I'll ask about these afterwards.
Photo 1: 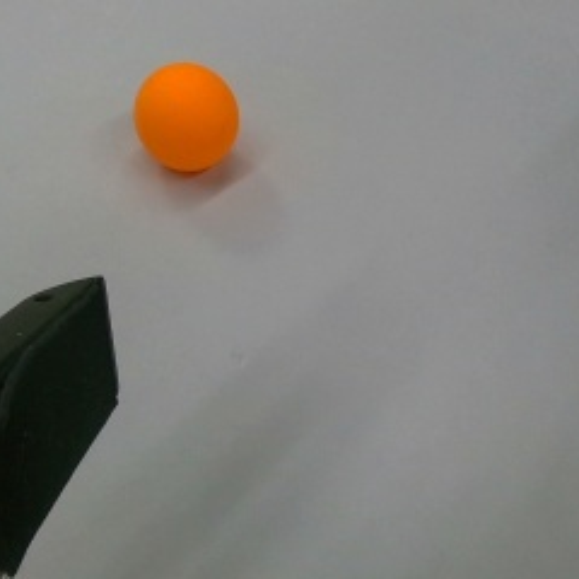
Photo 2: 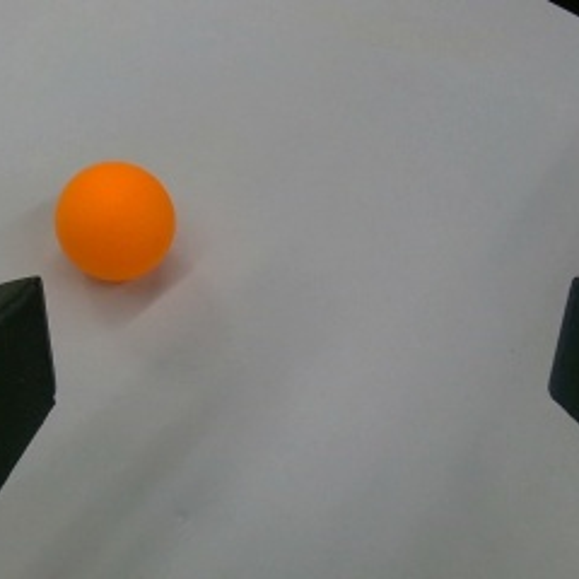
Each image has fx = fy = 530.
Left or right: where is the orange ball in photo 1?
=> left
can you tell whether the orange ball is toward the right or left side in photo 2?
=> left
